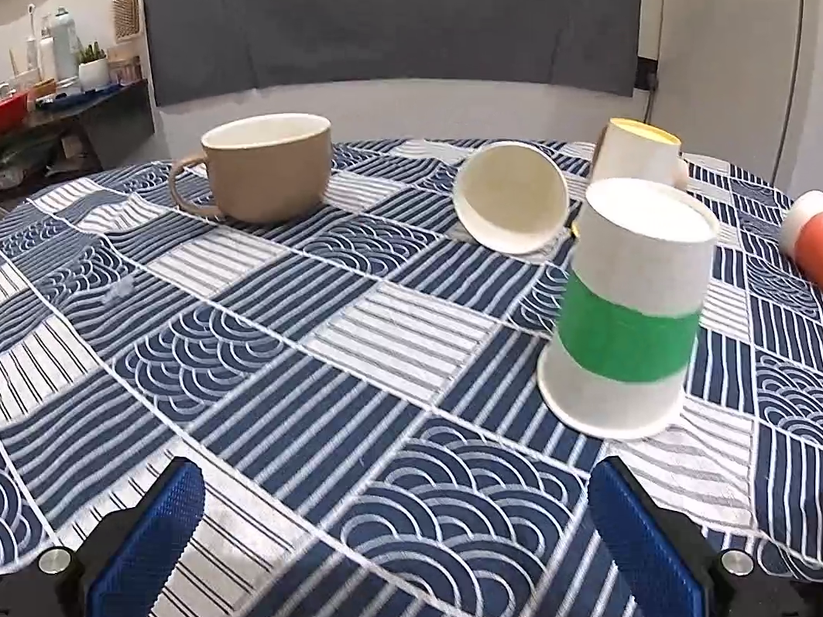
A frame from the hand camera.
(1) If the wrist camera were aimed at the beige mug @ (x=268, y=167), which way should it pan to aim at the green-banded paper cup @ (x=612, y=370), left or right?
Solution: right
(2) A robot reported the green-banded paper cup @ (x=612, y=370) as the more distant object compared with the white paper cup @ (x=509, y=192). Was that report accurate?
Solution: no
(3) Which of the white paper cup @ (x=509, y=192) or the beige mug could be slid left, as the camera sees it, without getting any closer to the other?
Solution: the beige mug
(4) When handing tools across in bottom-to-top image order, which of the green-banded paper cup @ (x=612, y=370) or the beige mug passes over last?
Solution: the beige mug
(5) Which statement about distance from the camera is true: the green-banded paper cup @ (x=612, y=370) is nearer or the white paper cup @ (x=509, y=192) is nearer?
Solution: the green-banded paper cup is nearer
(6) With the camera turning leftward, would whatever is at the centre of the current view leave the shot earlier or later than the green-banded paper cup @ (x=612, y=370)?
Solution: later
